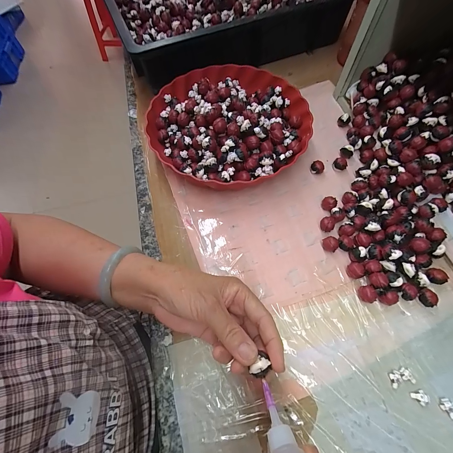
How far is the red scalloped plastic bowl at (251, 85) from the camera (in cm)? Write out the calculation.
Edge pixels: (145, 129), (313, 129)
Real span ≈ 26.1 cm
Span in pixels = 313 − 145 = 168 px
Focal length ≈ 240 px
Depth = focal length × real span ÷ span in pixels = 240 × 26.1 ÷ 168 = 37.3 cm
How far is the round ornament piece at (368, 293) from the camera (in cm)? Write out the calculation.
Edge pixels: (357, 294), (378, 294)
Real span ≈ 2.4 cm
Span in pixels = 378 − 357 = 21 px
Depth = focal length × real span ÷ span in pixels = 240 × 2.4 ÷ 21 = 27.4 cm
